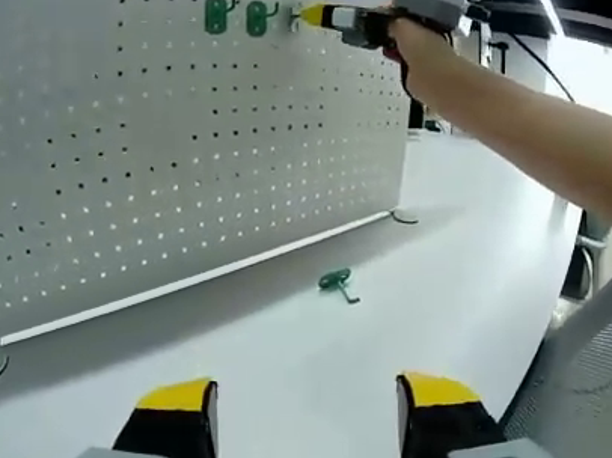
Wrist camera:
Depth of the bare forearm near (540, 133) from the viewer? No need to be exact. The camera is separated from the bare forearm near (540, 133) by 19 cm.
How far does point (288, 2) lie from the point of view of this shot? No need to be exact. In camera coordinates, point (288, 2) has a depth of 32 cm.
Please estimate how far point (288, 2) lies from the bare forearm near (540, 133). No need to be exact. The real-world distance between point (288, 2) and the bare forearm near (540, 133) is approximately 31 cm.
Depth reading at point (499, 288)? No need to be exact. Looking through the camera, point (499, 288) is about 38 cm away.
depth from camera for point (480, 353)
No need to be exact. The depth of point (480, 353) is 28 cm.
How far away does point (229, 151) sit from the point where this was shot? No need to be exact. Point (229, 151) is at a depth of 35 cm.
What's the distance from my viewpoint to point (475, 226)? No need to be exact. Point (475, 226) sits 57 cm from the camera.
